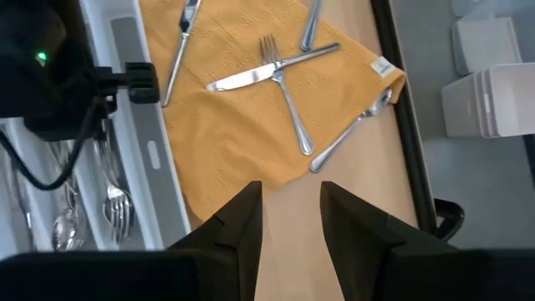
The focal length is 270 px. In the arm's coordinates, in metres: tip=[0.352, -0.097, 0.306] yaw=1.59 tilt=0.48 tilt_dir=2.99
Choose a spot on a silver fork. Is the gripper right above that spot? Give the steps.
Silver fork: at (268, 45)
Spot straight below the gripper: (256, 184)
Error right in the picture ≈ 0.016 m
Error up in the picture ≈ 0.215 m
Picture right, in the arm's axes = (cos(yaw), sin(yaw)) = (cos(1.59), sin(1.59)) = (-0.019, 1.000)
Picture up, in the arm's axes = (-sin(yaw), cos(yaw)) = (-1.000, -0.019)
Move = error right * picture right + error up * picture up = 0.016 * (-0.019, 1.000) + 0.215 * (-1.000, -0.019) = (-0.215, 0.012) m
Target = tip + move = (0.352, -0.097) + (-0.215, 0.012) = (0.137, -0.085) m
Distance to move = sqrt((-0.215)^2 + 0.012^2) = 0.215 m
Lined up (within 0.02 m)? 0.215 >= 0.02, so no
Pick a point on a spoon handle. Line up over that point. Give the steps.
Spoon handle: at (318, 162)
Spot straight below the gripper: (256, 184)
Error right in the picture ≈ 0.098 m
Error up in the picture ≈ 0.035 m
Picture right, in the arm's axes = (cos(yaw), sin(yaw)) = (cos(1.59), sin(1.59)) = (-0.019, 1.000)
Picture up, in the arm's axes = (-sin(yaw), cos(yaw)) = (-1.000, -0.019)
Move = error right * picture right + error up * picture up = 0.098 * (-0.019, 1.000) + 0.035 * (-1.000, -0.019) = (-0.037, 0.097) m
Target = tip + move = (0.352, -0.097) + (-0.037, 0.097) = (0.315, 0.000) m
Distance to move = sqrt((-0.037)^2 + 0.097^2) = 0.104 m
Lined up before the move (within 0.02 m)? 0.104 >= 0.02, so no
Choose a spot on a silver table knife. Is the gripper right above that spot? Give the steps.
Silver table knife: at (261, 73)
Spot straight below the gripper: (256, 184)
Error right in the picture ≈ 0.004 m
Error up in the picture ≈ 0.169 m
Picture right, in the arm's axes = (cos(yaw), sin(yaw)) = (cos(1.59), sin(1.59)) = (-0.019, 1.000)
Picture up, in the arm's axes = (-sin(yaw), cos(yaw)) = (-1.000, -0.019)
Move = error right * picture right + error up * picture up = 0.004 * (-0.019, 1.000) + 0.169 * (-1.000, -0.019) = (-0.169, 0.001) m
Target = tip + move = (0.352, -0.097) + (-0.169, 0.001) = (0.183, -0.096) m
Distance to move = sqrt((-0.169)^2 + 0.001^2) = 0.169 m
Lined up (within 0.02 m)? 0.169 >= 0.02, so no
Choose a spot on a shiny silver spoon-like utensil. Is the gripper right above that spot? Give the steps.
Shiny silver spoon-like utensil: at (372, 112)
Spot straight below the gripper: (256, 184)
Error right in the picture ≈ 0.184 m
Error up in the picture ≈ 0.115 m
Picture right, in the arm's axes = (cos(yaw), sin(yaw)) = (cos(1.59), sin(1.59)) = (-0.019, 1.000)
Picture up, in the arm's axes = (-sin(yaw), cos(yaw)) = (-1.000, -0.019)
Move = error right * picture right + error up * picture up = 0.184 * (-0.019, 1.000) + 0.115 * (-1.000, -0.019) = (-0.118, 0.182) m
Target = tip + move = (0.352, -0.097) + (-0.118, 0.182) = (0.234, 0.085) m
Distance to move = sqrt((-0.118)^2 + 0.182^2) = 0.217 m
Lined up (within 0.02 m)? 0.217 >= 0.02, so no
